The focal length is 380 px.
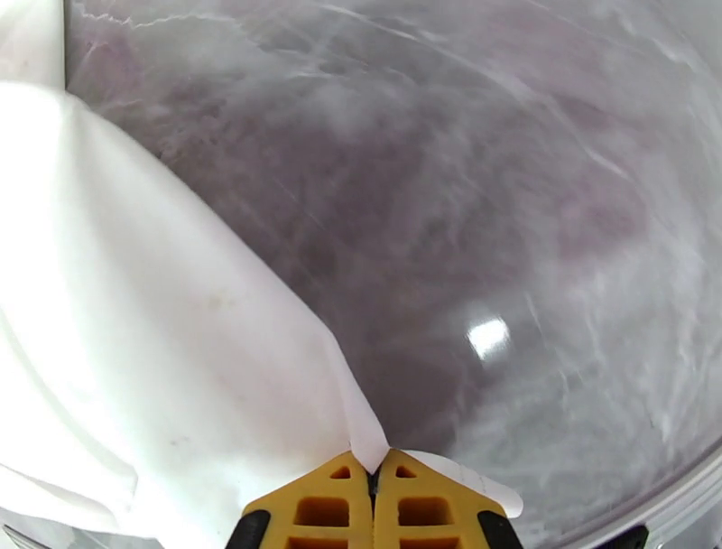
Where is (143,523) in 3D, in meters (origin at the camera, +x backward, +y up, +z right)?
(-0.153, -0.145, -0.135)

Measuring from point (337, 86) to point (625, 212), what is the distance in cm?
11.3

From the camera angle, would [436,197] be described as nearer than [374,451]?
No

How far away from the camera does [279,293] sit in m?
0.121

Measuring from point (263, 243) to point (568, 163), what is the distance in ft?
0.356

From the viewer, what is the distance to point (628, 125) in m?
0.109

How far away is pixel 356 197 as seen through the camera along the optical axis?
120mm

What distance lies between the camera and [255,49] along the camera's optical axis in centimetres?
10.7

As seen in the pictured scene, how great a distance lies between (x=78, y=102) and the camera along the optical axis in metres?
0.106

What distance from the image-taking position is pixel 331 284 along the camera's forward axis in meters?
0.127

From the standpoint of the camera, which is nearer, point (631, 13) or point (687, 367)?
point (631, 13)

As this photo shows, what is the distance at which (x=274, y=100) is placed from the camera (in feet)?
0.368

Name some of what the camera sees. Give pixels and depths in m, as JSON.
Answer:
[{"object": "white shirt", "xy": [163, 343], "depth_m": 0.127}]

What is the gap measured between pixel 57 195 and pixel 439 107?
0.153 meters

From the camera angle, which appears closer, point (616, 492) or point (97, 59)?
point (97, 59)

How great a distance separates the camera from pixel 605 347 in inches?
5.17

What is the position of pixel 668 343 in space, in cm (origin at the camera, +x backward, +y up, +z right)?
(-13.1, -3.1, 13.7)

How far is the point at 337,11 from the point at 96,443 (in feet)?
0.724
